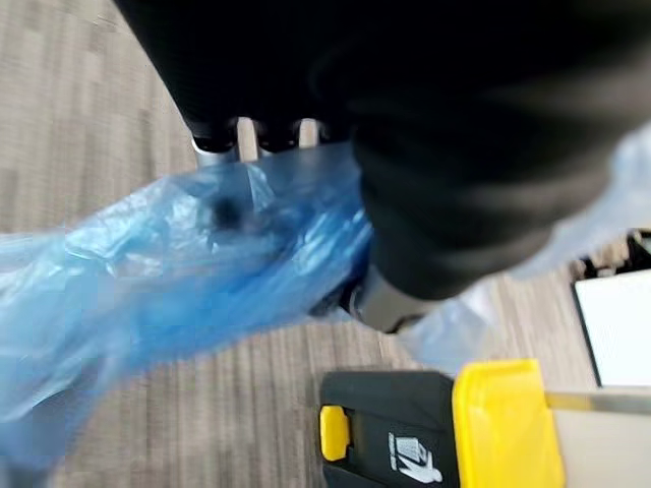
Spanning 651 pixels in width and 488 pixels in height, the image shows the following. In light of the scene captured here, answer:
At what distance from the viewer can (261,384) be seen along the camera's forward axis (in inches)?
27.04

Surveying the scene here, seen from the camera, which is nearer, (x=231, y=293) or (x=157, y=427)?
(x=231, y=293)

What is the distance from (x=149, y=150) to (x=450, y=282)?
2.357 feet

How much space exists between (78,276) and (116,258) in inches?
0.47

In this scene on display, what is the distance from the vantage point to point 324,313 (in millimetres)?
135

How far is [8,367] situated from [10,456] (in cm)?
2.5

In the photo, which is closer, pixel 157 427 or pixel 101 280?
pixel 101 280

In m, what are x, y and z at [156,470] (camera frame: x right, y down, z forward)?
(-0.299, 0.353, 0.544)

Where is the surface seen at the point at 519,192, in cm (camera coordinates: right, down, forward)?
(3.6, -1.3, 6.1)

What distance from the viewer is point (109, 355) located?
10.7 cm

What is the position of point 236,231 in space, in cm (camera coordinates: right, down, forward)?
(-3.7, -1.2, 12.4)

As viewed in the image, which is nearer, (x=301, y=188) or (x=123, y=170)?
(x=301, y=188)

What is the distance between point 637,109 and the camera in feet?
0.159

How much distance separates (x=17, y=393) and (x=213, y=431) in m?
0.611

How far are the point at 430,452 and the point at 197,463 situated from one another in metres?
0.422

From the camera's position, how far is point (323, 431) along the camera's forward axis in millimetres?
723

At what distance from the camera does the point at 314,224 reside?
12.5cm

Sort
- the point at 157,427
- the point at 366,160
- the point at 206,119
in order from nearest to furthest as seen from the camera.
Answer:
the point at 366,160 < the point at 206,119 < the point at 157,427

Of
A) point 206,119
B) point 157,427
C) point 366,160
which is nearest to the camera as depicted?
point 366,160

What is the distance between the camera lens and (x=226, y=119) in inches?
4.16

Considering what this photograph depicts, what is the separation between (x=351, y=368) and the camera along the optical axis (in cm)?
84.6

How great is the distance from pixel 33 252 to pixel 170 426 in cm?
58.4

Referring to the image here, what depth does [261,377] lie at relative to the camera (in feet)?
2.263
